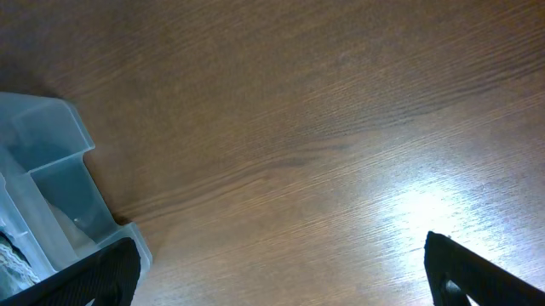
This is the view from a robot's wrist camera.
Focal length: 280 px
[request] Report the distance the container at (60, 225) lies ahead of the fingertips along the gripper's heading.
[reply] 13.0 cm
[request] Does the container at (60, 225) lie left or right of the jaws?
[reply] Left
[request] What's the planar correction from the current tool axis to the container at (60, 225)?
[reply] 19.6 cm to the left, 9.7 cm down
